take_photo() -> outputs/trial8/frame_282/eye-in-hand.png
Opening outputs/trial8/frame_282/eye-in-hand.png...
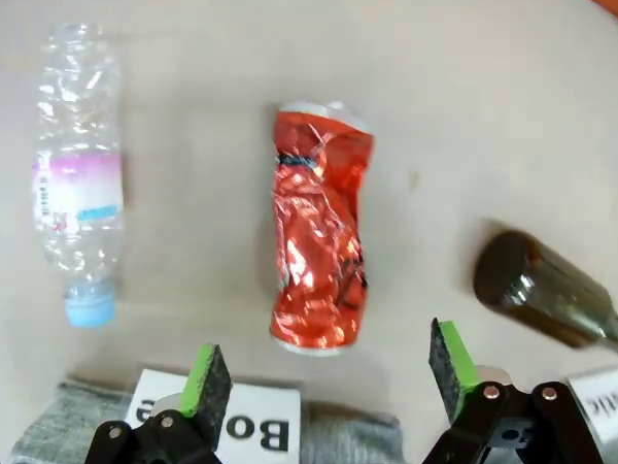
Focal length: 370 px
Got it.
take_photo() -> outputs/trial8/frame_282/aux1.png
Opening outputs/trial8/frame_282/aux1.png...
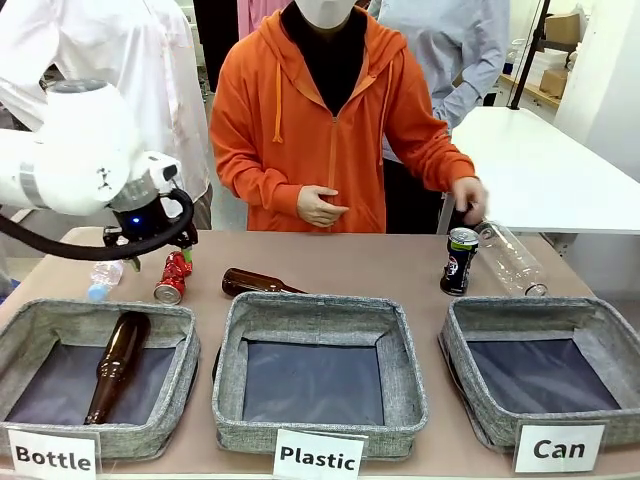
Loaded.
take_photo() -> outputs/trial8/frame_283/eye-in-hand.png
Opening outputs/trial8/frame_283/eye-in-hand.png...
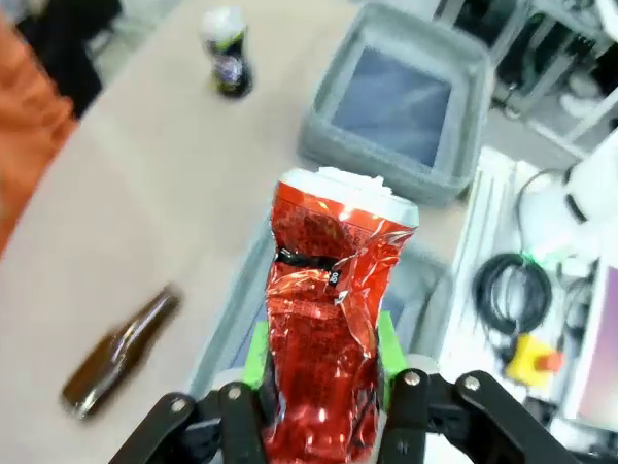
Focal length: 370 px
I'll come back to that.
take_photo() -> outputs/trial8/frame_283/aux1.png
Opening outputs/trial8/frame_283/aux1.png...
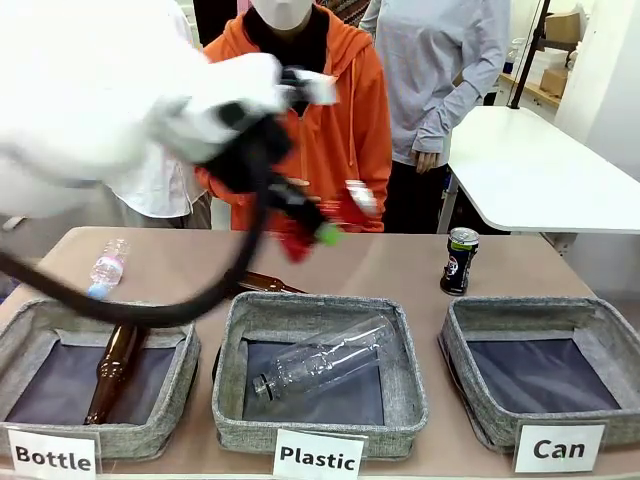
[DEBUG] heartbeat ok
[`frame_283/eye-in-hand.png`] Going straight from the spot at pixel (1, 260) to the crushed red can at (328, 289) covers 53.3 centimeters.
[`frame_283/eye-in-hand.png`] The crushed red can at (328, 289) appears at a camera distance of 12.7 centimeters.
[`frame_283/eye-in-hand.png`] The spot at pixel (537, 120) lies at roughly 168.6 centimeters from the camera.
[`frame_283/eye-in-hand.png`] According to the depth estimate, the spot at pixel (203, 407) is 10.2 centimeters from the camera.
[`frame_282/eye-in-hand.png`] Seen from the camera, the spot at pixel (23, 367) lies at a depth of 22.4 centimeters.
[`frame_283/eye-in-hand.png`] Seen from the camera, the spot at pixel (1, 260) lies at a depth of 40.8 centimeters.
